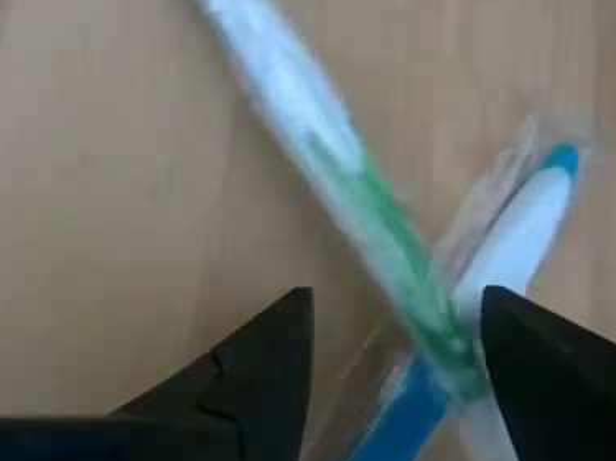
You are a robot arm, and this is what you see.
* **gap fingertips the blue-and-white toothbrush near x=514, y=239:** 33 mm
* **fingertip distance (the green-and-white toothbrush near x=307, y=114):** 43 mm
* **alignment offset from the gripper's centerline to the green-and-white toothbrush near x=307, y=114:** 18 mm to the left / 38 mm up
